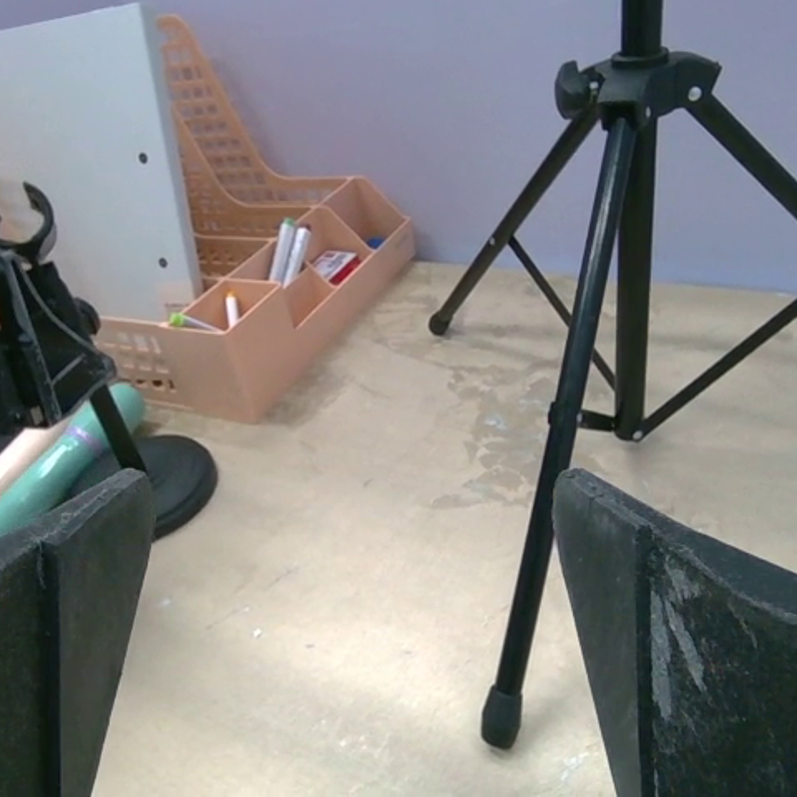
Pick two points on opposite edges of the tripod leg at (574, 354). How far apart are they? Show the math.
Actual size ≈ 30.3 cm
Edge pixels: (496, 747), (621, 120)
Size in the image = sqrt((621 - 496)^2 + (747 - 120)^2) = 639 px
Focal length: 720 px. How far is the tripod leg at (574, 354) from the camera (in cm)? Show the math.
Distance = focal length * actual size / size in the image = 720 * 30.3 / 639 = 34.1 cm
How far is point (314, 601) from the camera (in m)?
0.44
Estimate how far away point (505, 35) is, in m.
0.65
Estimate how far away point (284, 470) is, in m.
0.55
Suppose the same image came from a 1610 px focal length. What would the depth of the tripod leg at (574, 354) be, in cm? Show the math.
Distance = focal length * actual size / size in the image = 1610 * 30.3 / 639 = 76.3 cm
